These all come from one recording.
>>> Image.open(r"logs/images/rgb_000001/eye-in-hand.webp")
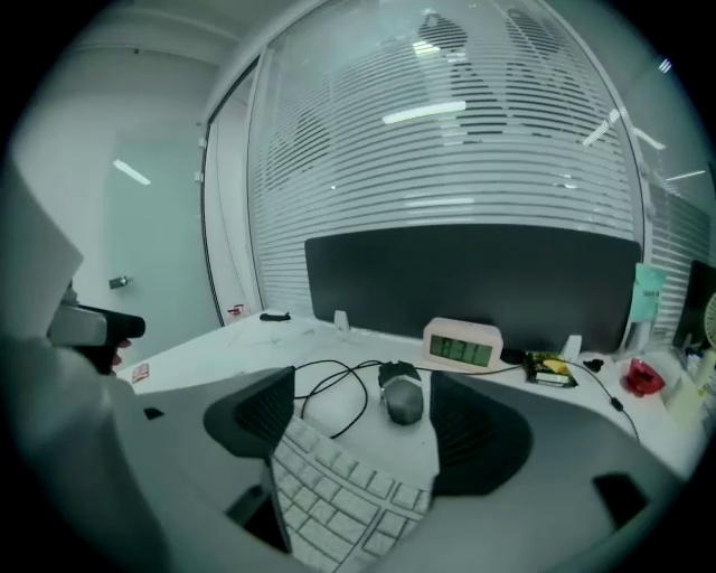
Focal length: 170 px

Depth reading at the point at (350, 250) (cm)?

The point at (350, 250) sits about 37.8 centimetres away.

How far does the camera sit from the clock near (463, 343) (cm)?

The depth is 25.3 centimetres.

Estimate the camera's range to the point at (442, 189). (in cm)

About 30.8 centimetres from the camera.

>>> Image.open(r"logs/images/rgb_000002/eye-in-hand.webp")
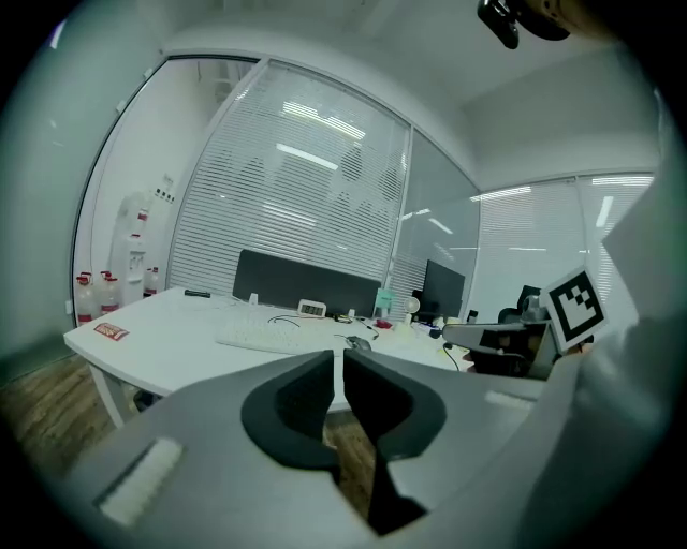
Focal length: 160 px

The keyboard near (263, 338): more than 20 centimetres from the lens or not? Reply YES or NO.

YES

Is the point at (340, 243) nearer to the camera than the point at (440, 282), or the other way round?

The closer one is the point at (340, 243).

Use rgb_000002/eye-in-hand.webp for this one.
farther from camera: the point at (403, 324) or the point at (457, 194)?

It's the point at (457, 194).

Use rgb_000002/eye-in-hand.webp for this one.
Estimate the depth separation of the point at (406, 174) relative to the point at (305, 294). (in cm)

Around 24.8 centimetres deeper.

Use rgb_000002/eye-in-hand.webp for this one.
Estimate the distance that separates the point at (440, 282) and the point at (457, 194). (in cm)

106.5 centimetres or so.

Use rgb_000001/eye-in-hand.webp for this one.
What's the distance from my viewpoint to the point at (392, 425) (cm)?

18.0 centimetres from the camera.

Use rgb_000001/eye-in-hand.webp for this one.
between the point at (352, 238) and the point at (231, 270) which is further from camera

That's the point at (231, 270).

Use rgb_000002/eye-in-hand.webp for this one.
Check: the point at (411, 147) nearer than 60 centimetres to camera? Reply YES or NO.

NO

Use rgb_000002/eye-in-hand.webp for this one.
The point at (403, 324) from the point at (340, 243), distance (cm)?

~57.9 centimetres

